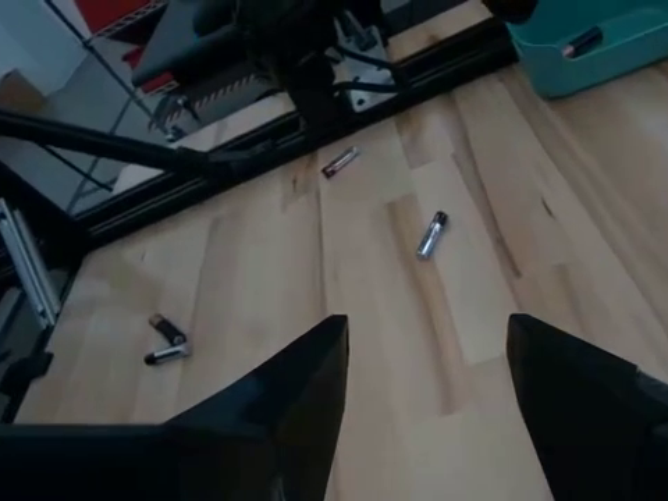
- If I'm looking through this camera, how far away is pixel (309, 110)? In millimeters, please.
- Somewhere near 486 millimeters.
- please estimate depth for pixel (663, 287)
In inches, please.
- It's 9.7 inches away.
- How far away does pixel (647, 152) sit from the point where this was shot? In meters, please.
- 0.307 meters.
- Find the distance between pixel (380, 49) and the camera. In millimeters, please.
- Depth: 552 millimeters.
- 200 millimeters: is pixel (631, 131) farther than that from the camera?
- Yes
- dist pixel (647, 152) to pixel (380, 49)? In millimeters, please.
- I get 346 millimeters.
